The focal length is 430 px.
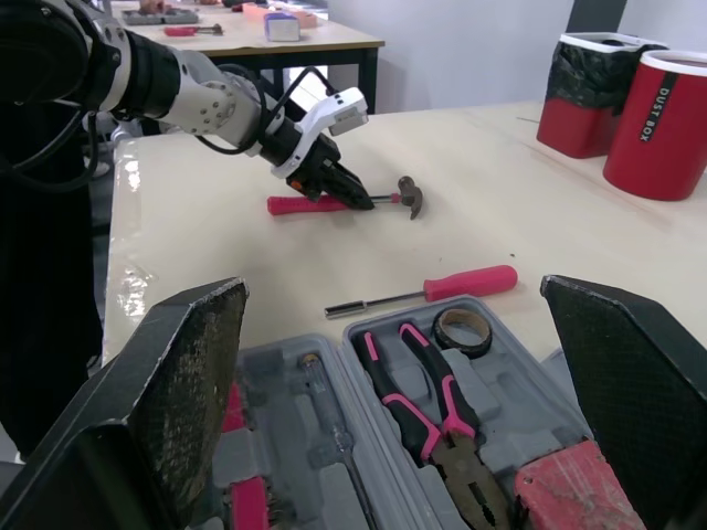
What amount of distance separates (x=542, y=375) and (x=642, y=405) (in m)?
0.246

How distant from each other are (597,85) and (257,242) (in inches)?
19.70

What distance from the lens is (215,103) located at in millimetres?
370

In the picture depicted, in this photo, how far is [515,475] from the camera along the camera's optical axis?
0.235 meters

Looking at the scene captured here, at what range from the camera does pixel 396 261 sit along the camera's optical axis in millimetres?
421

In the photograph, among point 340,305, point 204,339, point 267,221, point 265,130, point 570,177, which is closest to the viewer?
point 204,339

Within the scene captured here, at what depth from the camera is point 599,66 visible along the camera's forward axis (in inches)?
22.42

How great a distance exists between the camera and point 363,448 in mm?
241

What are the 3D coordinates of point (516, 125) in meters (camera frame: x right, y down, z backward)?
(0.295, -0.255, -0.789)

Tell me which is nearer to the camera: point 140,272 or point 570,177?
point 140,272

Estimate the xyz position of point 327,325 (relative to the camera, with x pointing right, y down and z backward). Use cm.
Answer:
(-2.2, 4.8, -34.5)

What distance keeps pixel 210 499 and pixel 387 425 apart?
0.331 ft

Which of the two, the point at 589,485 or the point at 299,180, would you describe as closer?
the point at 589,485

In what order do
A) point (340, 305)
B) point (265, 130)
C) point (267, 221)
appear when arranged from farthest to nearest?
point (267, 221) → point (265, 130) → point (340, 305)

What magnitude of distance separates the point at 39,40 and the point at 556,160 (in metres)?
0.643

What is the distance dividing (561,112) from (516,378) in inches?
19.89

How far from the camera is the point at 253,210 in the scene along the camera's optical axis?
0.489 metres

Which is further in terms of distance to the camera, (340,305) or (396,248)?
(396,248)

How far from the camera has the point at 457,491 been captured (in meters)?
0.224

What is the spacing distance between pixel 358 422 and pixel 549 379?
13.5cm

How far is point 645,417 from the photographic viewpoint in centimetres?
6.7

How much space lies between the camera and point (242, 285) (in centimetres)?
9.8

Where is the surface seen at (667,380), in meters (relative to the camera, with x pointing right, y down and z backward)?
(0.045, 0.017, -0.062)
